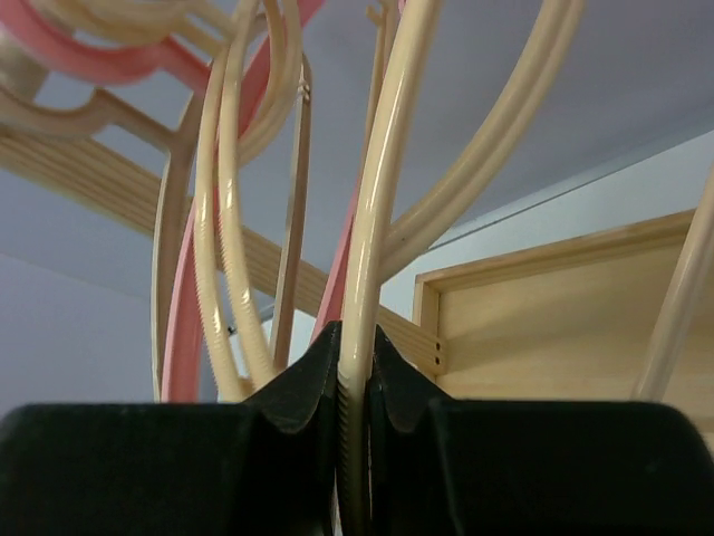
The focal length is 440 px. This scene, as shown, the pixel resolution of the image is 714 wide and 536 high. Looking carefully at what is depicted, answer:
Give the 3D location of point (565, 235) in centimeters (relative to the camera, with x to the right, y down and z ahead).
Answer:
(28.5, -4.3, 59.3)

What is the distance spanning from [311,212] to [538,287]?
0.356m

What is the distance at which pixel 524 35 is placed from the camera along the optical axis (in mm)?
461

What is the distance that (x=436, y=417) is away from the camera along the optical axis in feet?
0.111

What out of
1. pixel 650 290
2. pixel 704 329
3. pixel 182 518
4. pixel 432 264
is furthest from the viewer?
pixel 432 264

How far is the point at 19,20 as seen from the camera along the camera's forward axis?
153 millimetres

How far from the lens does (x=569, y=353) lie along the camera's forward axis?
516mm

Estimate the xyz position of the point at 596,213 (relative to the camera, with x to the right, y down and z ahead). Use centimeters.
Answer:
(31.8, -6.9, 57.5)

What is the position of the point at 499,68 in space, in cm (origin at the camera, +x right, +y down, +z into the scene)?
(16.4, -22.4, 49.6)

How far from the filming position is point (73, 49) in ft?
0.540

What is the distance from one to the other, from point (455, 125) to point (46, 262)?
0.786 meters

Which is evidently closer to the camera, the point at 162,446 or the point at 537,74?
the point at 162,446

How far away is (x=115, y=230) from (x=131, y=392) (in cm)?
35.9

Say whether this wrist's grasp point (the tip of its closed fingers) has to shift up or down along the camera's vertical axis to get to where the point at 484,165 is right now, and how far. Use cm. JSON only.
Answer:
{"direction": "up", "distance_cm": 4.3}

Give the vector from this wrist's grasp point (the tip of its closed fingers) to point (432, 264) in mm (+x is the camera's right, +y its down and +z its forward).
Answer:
(131, -23, 579)

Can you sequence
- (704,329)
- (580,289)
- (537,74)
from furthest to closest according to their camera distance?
(580,289) > (704,329) > (537,74)

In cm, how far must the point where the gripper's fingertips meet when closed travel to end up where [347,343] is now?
4.8

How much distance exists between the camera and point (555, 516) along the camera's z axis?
2.9 centimetres

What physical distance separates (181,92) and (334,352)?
1.643 feet

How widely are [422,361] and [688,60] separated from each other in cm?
46.4

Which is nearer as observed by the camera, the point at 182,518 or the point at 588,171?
the point at 182,518

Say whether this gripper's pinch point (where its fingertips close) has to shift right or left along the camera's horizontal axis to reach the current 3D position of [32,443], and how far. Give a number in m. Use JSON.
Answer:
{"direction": "left", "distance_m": 0.021}

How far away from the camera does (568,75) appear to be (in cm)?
50.3

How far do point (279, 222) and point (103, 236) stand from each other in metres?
0.314

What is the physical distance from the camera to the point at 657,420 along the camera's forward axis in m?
0.033

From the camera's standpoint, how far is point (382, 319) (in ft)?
1.763

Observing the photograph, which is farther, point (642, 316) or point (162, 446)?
point (642, 316)
